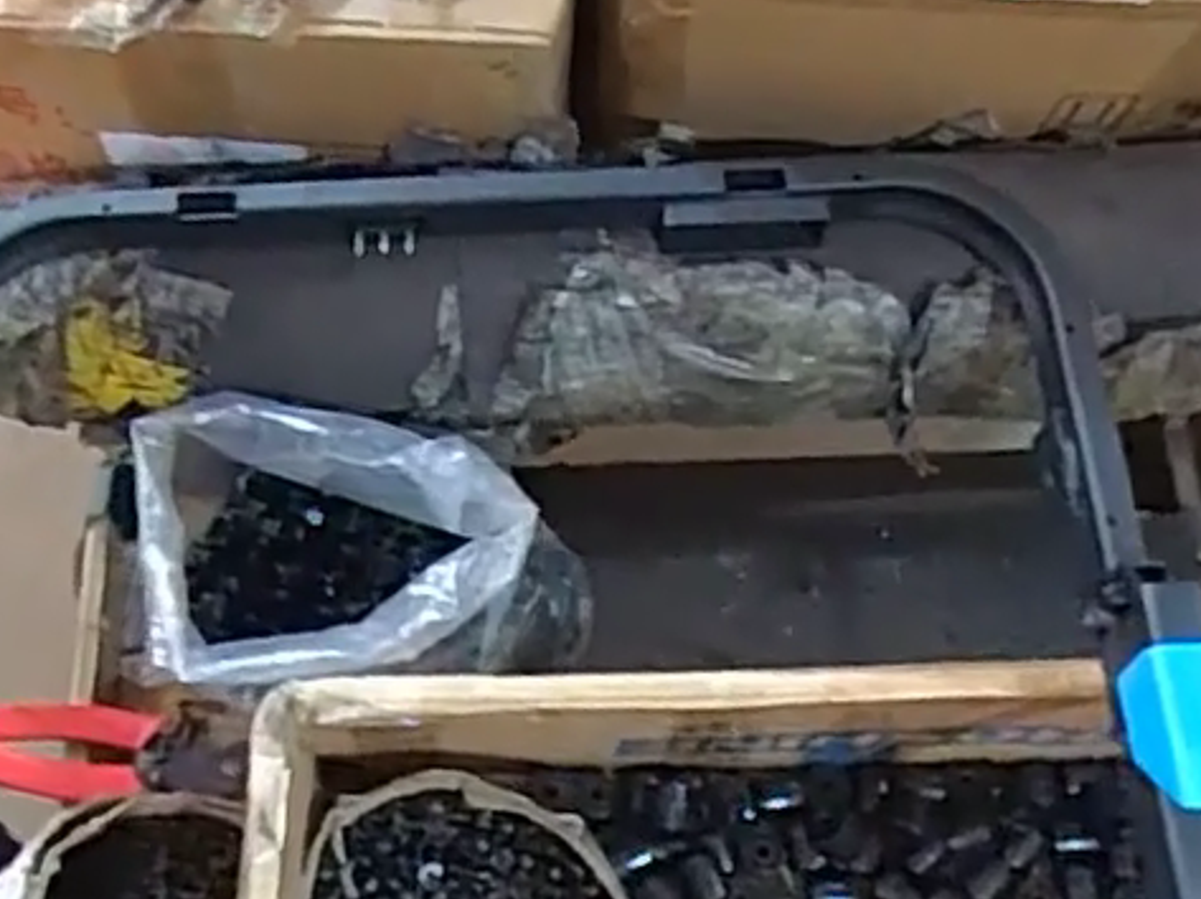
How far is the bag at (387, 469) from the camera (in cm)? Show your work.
Edges: (135, 566), (582, 566)
Real size ≈ 21.2 cm
Size in pixels = 582 − 135 = 447 px
Focal length ≈ 1430 px
Distance = focal length × real size / size in pixels = 1430 × 21.2 / 447 = 67.8 cm
